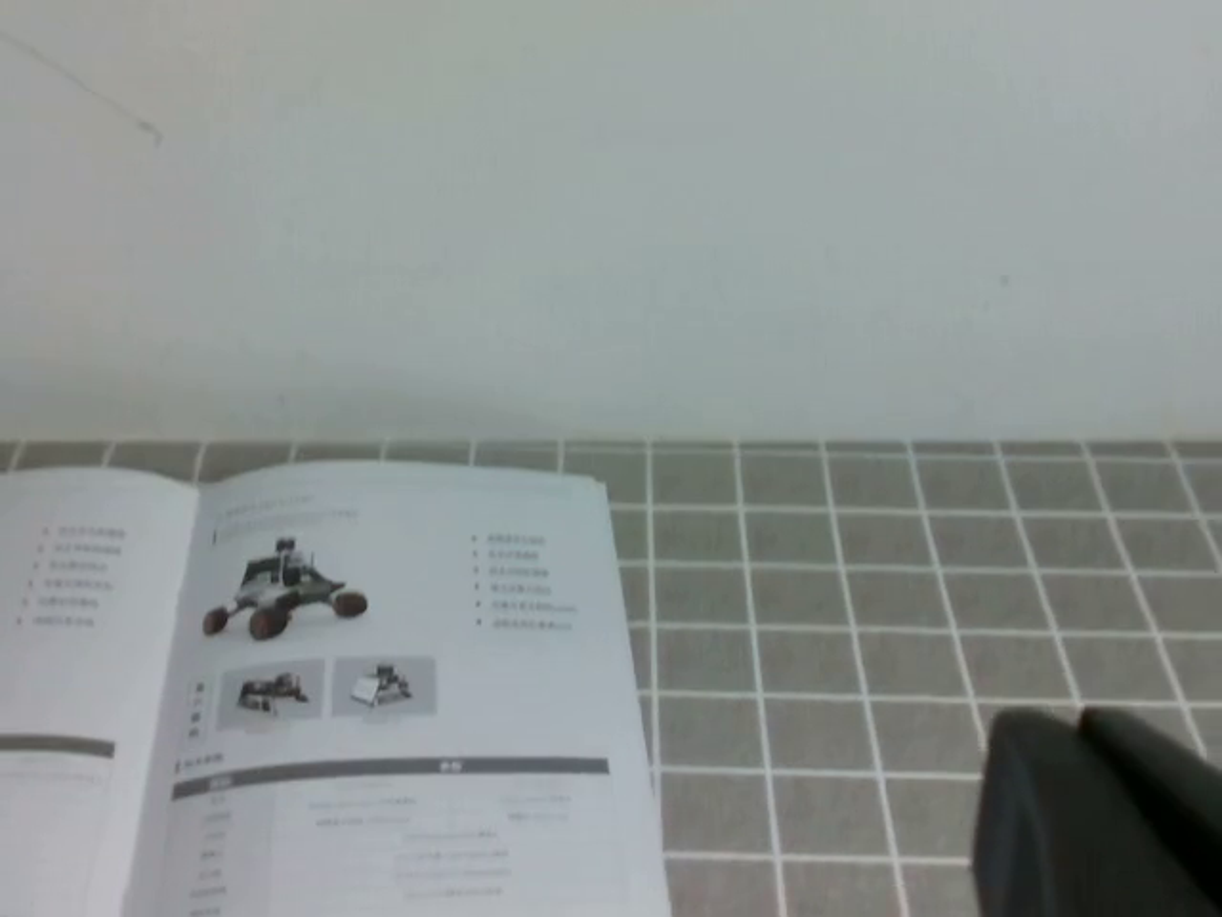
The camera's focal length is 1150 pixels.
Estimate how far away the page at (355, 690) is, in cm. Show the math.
Real span ~ 19.8 cm
Edges: (176, 690), (634, 690)
Span in the image = 634 - 176 = 458 px
Depth = focal length * real span / span in the image = 1150 * 19.8 / 458 = 49.7 cm
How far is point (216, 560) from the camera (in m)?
0.543
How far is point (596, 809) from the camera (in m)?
0.481
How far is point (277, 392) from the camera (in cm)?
59.6
